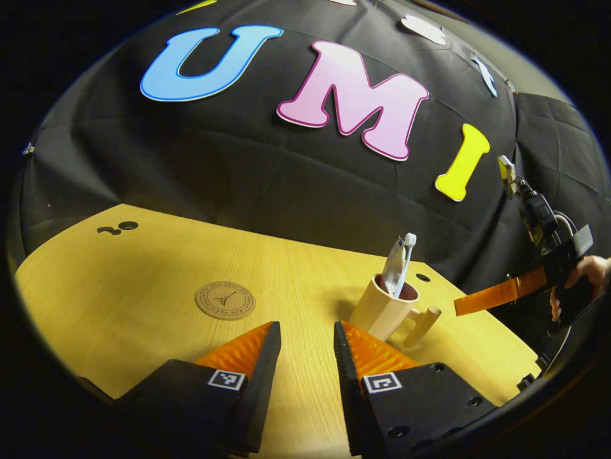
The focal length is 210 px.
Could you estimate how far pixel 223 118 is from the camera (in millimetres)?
358

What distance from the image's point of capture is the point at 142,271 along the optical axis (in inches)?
9.83

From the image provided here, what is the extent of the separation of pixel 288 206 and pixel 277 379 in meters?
0.436

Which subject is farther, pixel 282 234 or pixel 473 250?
pixel 473 250

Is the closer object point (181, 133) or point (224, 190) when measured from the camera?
point (181, 133)

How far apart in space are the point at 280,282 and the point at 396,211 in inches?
16.09

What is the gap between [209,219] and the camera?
0.511 meters

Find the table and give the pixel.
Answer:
(115, 286)

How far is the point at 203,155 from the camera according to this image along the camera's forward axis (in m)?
0.401

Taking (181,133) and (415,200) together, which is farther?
(415,200)

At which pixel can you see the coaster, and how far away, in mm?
(224, 299), 272 mm

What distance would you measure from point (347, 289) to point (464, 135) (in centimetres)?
64.7

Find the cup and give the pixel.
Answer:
(379,309)

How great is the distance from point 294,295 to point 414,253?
20.94 inches

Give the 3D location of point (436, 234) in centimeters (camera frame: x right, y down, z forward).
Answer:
(47.3, 1.7, 62.5)

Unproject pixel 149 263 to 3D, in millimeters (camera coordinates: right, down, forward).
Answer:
(-275, 66, 276)

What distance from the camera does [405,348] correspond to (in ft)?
0.790

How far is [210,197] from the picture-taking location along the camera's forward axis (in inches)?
18.66

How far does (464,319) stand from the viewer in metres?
0.348

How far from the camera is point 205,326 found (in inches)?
8.25
